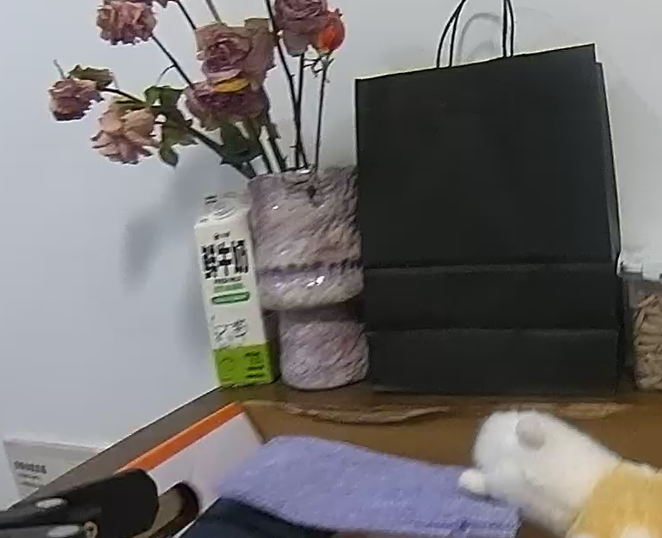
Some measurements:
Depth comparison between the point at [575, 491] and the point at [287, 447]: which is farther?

the point at [287, 447]

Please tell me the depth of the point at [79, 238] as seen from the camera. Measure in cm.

103cm

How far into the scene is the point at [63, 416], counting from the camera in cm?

113cm

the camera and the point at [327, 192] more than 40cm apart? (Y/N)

Y

